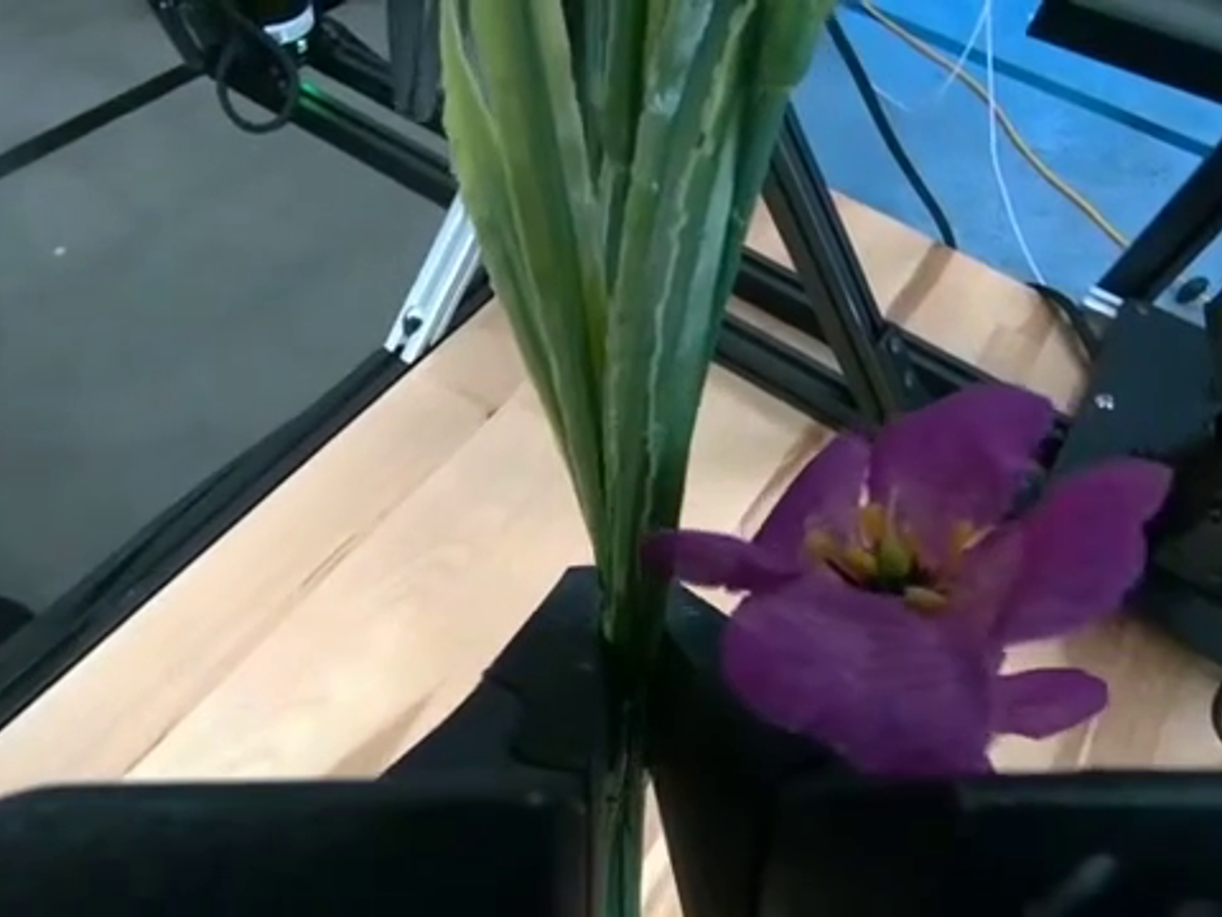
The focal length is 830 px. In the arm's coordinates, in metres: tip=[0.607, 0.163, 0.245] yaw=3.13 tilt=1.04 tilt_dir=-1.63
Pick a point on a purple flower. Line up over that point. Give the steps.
Purple flower: pixel (917, 574)
Spot straight below the gripper: (633, 600)
Offset right in the image ~ 0.022 m
Offset up in the image ~ -0.014 m, after correcting for the viewing angle (in raw pixels, the point is above the landing spot)
Image right, in the arm's axes = (cos(yaw), sin(yaw)) = (cos(3.13), sin(3.13)) = (-1.000, 0.012)
Image up, in the arm's axes = (-sin(yaw), cos(yaw)) = (-0.012, -1.000)
Move = offset right * image right + offset up * image up = 0.022 * (-1.000, 0.012) + (-0.014) * (-0.012, -1.000) = (-0.022, 0.014) m
Target = tip + move = (0.607, 0.163) + (-0.022, 0.014) = (0.585, 0.177) m
Distance to move = sqrt((-0.022)**2 + 0.014**2) = 0.026 m
Lined up already (within 0.02 m)? 0.026 >= 0.02, so no
